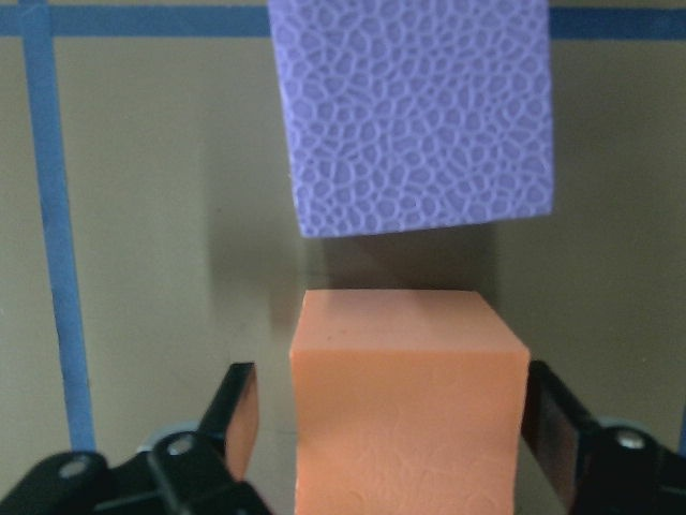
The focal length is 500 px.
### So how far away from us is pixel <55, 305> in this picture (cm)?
It's roughly 18.9 cm from the lens.

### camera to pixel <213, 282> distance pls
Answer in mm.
The camera is 186 mm from pixel <213, 282>.

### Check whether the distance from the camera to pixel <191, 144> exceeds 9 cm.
Yes.

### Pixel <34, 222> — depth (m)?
Approximately 0.182 m.

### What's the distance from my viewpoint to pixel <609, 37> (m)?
Roughly 0.167 m from the viewpoint.

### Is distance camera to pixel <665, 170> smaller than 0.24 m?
Yes.

